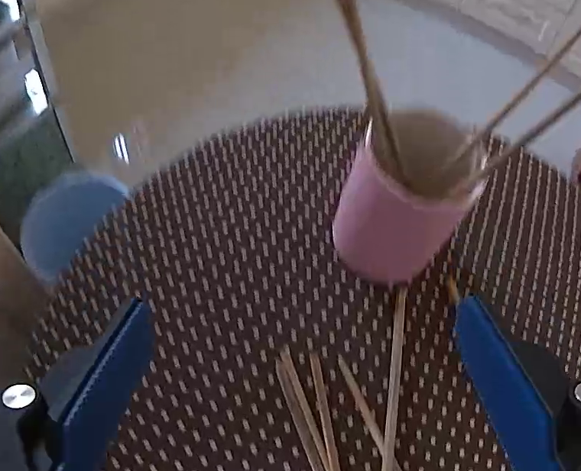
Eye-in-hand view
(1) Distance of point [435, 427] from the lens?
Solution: roughly 294 mm
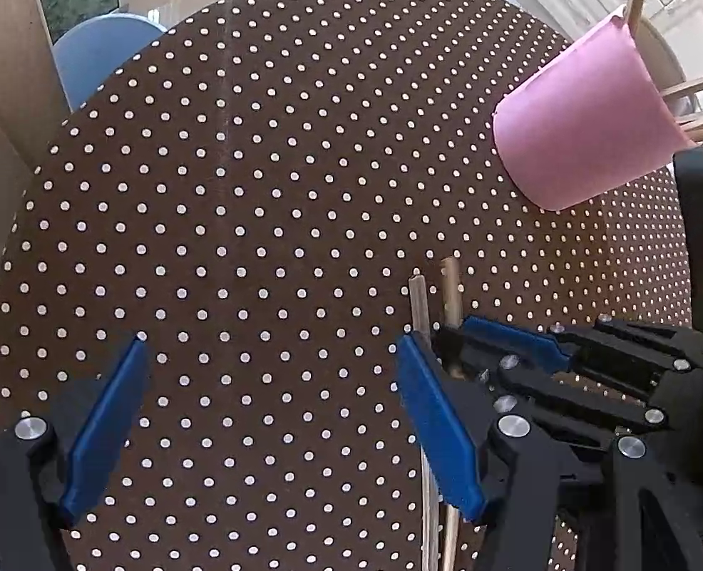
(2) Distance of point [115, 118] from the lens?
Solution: roughly 157 mm
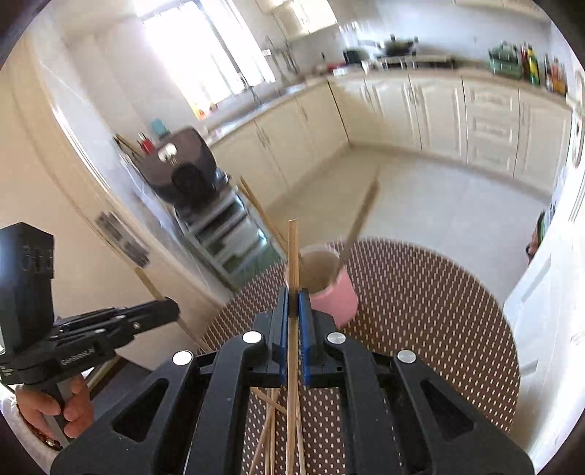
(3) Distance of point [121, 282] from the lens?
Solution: roughly 344 mm
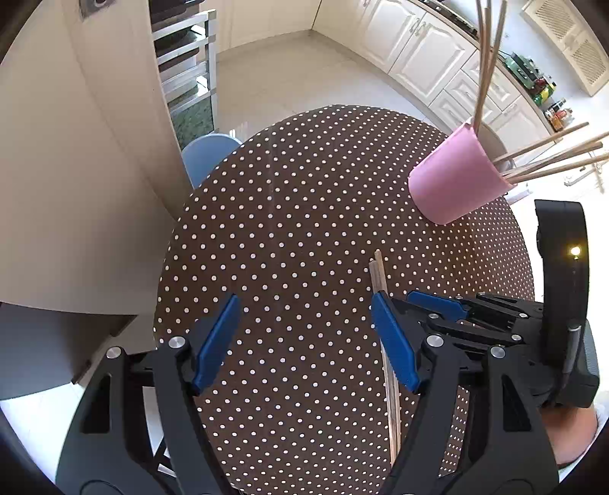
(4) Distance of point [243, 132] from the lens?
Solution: roughly 1049 mm
